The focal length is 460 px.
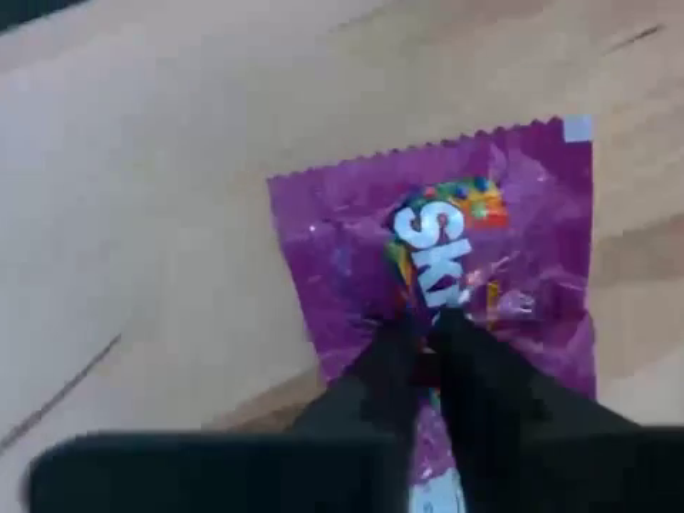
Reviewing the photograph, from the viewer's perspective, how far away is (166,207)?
0.362ft

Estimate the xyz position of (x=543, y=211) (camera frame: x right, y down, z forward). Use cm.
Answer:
(4.7, -1.0, 10.3)

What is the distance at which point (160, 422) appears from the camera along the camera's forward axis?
111mm

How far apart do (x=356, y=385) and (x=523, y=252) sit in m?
0.06

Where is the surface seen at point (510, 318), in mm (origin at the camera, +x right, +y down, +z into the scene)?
(40, 14, 105)

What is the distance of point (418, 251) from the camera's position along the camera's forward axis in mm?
102

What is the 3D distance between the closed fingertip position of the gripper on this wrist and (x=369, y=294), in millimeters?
18

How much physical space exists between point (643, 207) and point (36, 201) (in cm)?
15.1

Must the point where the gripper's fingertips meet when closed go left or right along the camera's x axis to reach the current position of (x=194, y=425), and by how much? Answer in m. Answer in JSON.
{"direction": "left", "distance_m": 0.055}

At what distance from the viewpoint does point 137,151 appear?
11.0cm

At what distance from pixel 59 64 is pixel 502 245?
108mm

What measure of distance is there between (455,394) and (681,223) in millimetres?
87

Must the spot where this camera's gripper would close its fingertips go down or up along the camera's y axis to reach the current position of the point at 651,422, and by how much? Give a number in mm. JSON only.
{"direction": "down", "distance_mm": 28}

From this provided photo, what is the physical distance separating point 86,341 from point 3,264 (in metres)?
0.02

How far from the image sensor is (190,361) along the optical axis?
0.365 ft

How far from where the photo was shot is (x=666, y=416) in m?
0.12

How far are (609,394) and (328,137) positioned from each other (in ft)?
0.34

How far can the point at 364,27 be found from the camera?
0.11 meters

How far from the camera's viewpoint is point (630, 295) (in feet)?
0.39

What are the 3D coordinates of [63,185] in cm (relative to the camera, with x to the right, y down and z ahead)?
(-6.2, -1.6, 10.9)

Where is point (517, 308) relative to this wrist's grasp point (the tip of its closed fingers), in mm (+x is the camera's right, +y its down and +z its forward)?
(21, -7, -3)

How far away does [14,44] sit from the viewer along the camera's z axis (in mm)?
108
